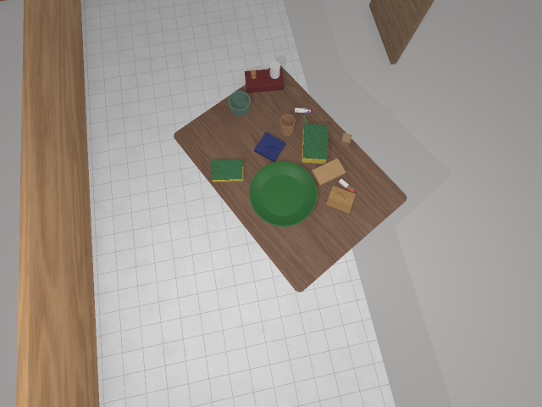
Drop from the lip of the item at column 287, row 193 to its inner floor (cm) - 2.1cm
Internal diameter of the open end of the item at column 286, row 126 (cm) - 4.0cm
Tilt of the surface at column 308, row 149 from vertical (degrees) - 90 degrees
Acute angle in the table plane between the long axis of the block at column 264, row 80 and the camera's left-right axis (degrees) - 6 degrees
